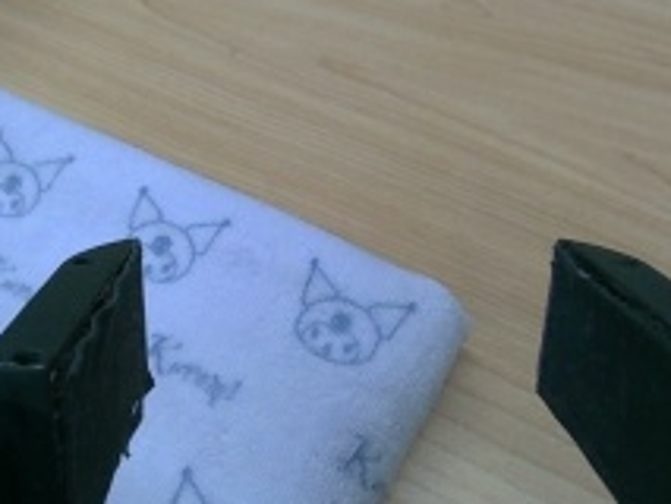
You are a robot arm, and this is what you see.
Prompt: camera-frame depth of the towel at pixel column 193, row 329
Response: 0.17 metres.

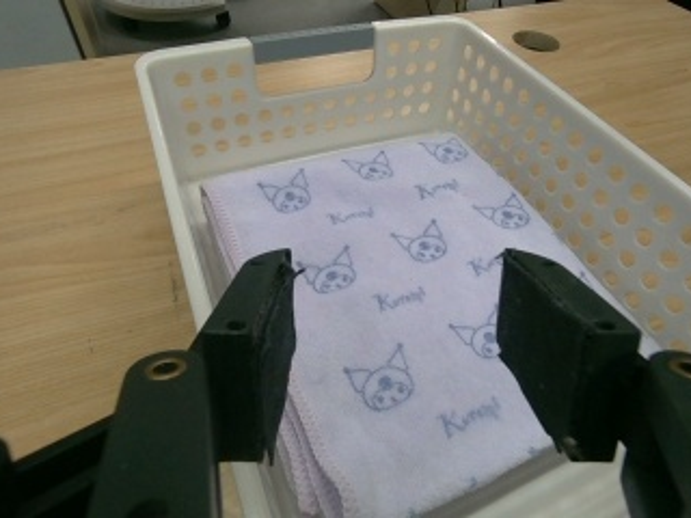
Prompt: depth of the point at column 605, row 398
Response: 0.07 metres.

